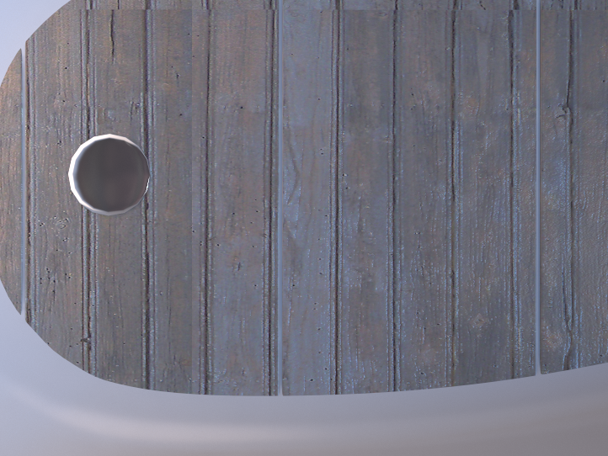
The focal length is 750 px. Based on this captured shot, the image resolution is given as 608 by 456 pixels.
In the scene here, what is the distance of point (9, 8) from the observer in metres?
1.09

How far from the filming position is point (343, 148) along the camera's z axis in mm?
1128

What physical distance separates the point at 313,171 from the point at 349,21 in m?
0.23

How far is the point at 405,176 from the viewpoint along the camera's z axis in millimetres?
1132

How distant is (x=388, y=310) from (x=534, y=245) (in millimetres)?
241

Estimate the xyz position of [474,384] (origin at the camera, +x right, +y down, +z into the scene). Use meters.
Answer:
(0.26, 0.24, 1.15)

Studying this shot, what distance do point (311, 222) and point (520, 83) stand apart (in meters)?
0.38

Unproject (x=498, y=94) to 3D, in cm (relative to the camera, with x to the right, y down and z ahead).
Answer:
(29, -20, 113)

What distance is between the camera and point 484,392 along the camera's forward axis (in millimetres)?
1143

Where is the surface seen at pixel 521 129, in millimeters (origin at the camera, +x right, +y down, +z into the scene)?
(329, -149, 1132)

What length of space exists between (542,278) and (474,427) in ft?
0.80

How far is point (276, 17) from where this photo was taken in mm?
1117

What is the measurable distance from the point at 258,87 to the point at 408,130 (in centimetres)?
24

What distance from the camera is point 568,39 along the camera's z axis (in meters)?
1.13

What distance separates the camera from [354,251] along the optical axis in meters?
1.13

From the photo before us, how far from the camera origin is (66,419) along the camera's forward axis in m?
1.10

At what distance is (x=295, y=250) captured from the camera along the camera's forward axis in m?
1.13

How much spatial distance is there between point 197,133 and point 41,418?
474 mm
